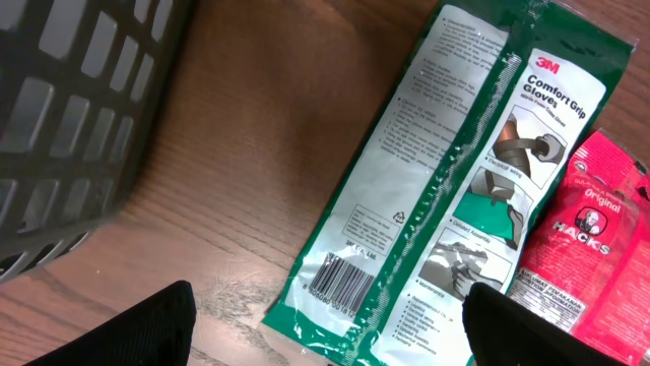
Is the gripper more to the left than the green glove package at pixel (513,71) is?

yes

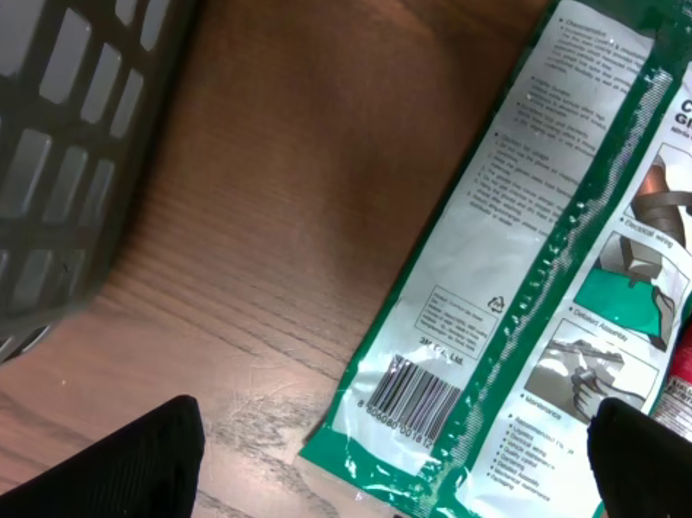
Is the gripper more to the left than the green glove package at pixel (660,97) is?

yes

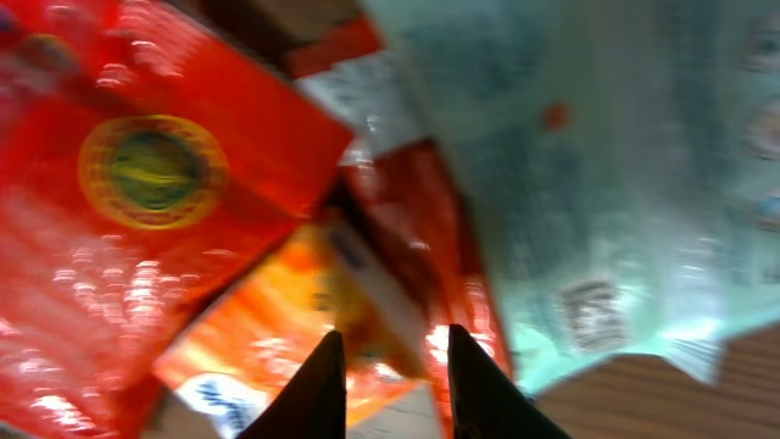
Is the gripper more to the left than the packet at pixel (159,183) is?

no

